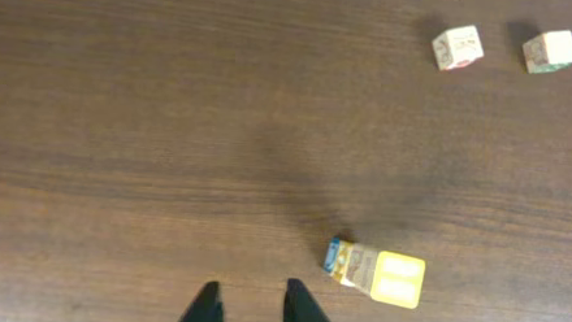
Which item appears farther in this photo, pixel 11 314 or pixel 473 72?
pixel 473 72

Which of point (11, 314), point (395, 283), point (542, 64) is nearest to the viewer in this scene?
point (395, 283)

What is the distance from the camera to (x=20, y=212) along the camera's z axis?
355 mm

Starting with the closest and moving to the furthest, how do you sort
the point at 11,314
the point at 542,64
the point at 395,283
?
the point at 395,283 → the point at 11,314 → the point at 542,64

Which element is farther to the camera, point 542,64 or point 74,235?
point 542,64

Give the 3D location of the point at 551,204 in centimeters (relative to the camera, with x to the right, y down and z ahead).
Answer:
(25.8, 4.2, 42.7)

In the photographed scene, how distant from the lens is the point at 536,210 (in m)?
0.424

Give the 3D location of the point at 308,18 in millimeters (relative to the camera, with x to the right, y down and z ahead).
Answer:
(22, -141, 416)

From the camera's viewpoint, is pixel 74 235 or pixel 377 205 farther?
pixel 377 205

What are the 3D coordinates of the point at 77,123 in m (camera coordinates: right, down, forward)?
(-0.191, -0.034, 0.372)

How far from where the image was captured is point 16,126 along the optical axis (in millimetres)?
363

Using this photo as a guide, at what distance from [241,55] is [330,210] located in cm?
17.0

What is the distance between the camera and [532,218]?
1.386 ft

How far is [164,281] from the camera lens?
14.40 inches

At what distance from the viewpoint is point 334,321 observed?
0.383 meters

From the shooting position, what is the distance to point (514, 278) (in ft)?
1.352

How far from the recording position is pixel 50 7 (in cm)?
38.1

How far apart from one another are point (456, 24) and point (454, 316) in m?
0.286

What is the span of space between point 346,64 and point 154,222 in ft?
0.774

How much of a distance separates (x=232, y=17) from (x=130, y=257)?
0.244 meters

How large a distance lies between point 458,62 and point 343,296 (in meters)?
0.241

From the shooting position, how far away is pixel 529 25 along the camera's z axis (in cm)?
45.0

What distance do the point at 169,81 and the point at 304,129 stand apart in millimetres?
135
